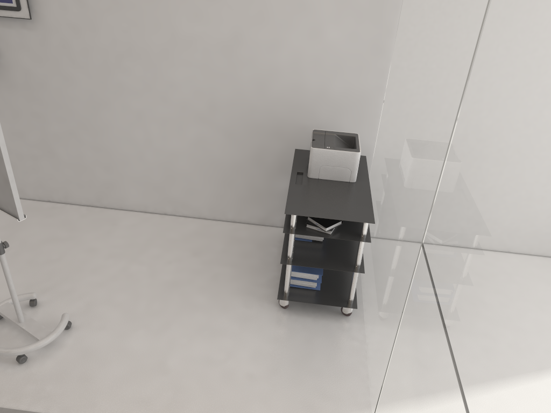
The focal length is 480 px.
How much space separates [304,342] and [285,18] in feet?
7.50

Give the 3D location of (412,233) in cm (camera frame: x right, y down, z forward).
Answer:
(65, 13, 226)

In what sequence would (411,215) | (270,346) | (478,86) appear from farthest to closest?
(270,346) > (411,215) > (478,86)

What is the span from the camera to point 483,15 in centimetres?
160

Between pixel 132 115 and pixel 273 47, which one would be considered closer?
pixel 273 47

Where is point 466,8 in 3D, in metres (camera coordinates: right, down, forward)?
(0.72, -0.75, 1.79)

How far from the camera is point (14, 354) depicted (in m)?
2.88

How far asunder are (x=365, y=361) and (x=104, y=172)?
9.03 feet

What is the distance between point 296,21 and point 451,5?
1.62 m

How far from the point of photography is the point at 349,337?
129 inches

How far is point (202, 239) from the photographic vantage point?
4.16m

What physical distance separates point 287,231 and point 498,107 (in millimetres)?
1852

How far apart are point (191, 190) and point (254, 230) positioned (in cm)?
67

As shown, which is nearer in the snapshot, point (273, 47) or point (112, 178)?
point (273, 47)

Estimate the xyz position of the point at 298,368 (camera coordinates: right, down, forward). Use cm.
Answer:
(15, 103, 304)

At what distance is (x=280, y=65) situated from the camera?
3.62 meters

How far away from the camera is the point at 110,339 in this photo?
124 inches

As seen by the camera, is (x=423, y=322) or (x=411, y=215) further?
(x=411, y=215)

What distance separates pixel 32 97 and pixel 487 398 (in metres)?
4.00

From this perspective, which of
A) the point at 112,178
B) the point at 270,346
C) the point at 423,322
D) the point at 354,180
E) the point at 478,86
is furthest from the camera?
the point at 112,178

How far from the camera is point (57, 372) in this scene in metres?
2.90

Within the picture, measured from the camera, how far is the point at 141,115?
3950mm

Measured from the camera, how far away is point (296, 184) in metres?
3.33
